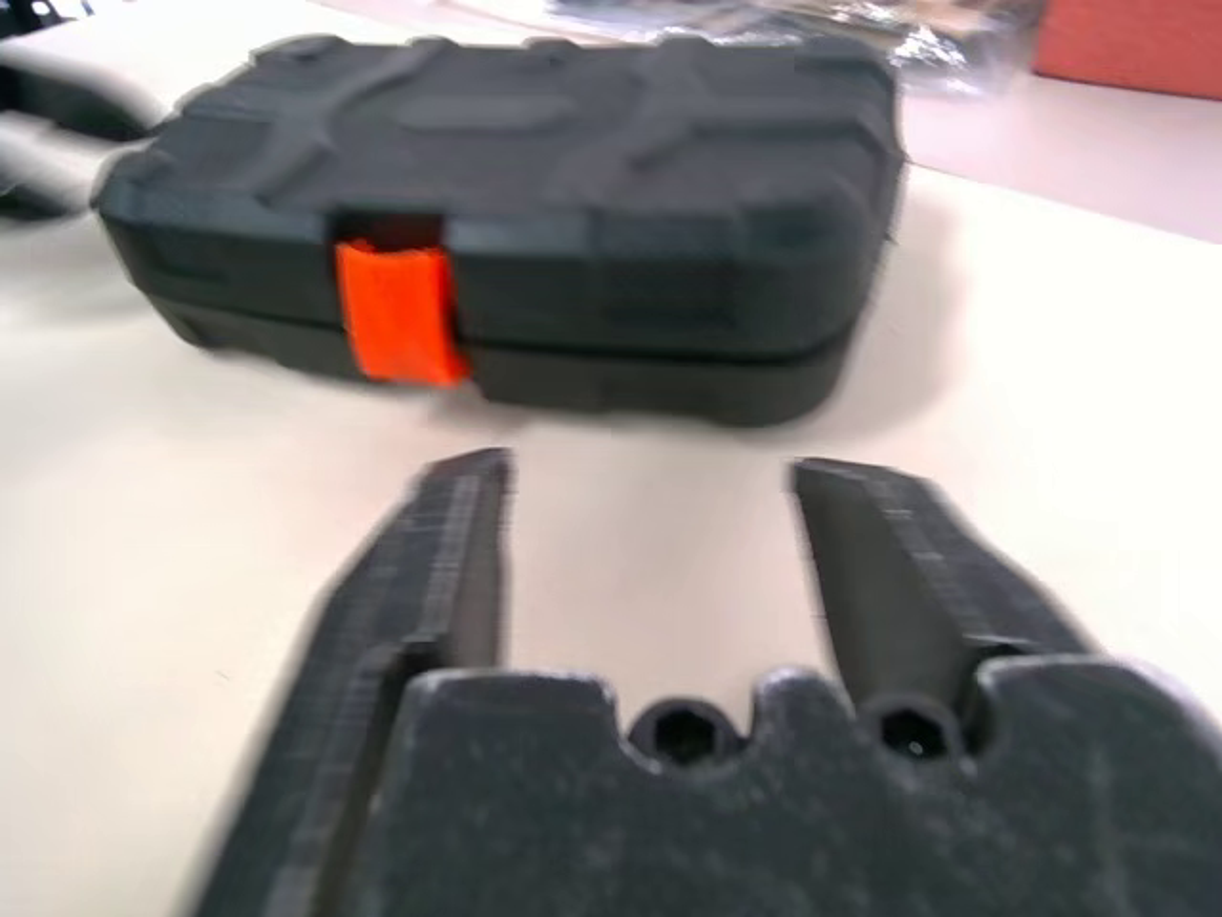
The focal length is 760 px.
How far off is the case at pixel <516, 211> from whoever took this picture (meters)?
Its depth is about 0.176 m.
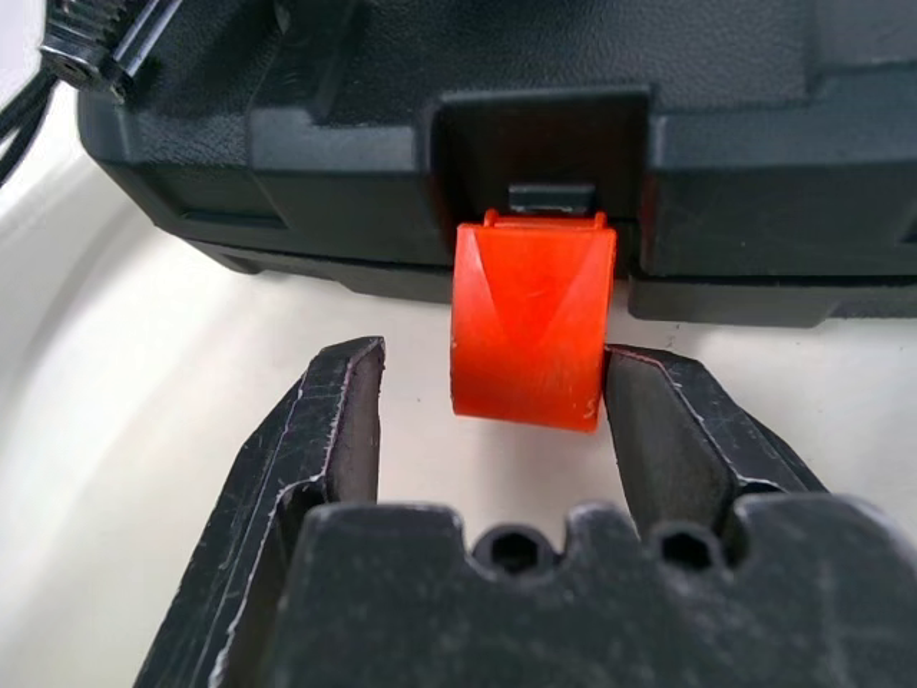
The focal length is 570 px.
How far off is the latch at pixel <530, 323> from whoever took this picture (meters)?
Its depth is about 0.098 m.
